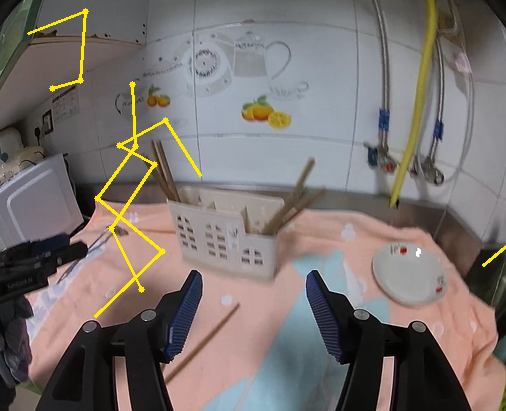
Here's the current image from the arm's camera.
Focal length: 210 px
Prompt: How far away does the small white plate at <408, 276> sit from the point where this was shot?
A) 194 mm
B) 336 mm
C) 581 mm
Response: B

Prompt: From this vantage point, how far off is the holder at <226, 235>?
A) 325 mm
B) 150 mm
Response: A

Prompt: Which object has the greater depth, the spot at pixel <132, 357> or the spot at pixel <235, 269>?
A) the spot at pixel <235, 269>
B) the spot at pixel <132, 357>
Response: A

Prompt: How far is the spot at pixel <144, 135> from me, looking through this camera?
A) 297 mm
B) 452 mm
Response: B

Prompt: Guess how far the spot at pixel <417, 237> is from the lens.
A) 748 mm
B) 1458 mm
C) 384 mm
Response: C

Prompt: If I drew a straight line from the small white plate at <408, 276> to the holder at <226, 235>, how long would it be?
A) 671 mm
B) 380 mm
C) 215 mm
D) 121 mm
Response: B

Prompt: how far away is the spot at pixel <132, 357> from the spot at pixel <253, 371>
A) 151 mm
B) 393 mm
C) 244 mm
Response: C

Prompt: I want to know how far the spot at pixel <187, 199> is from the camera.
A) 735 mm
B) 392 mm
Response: B

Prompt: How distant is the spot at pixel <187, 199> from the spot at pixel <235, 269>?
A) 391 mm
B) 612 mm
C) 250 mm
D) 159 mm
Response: D

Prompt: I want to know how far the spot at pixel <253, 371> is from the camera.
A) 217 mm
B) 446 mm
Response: A

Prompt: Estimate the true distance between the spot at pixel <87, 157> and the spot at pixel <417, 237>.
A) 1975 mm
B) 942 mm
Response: B

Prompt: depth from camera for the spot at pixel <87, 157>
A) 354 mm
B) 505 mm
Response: B

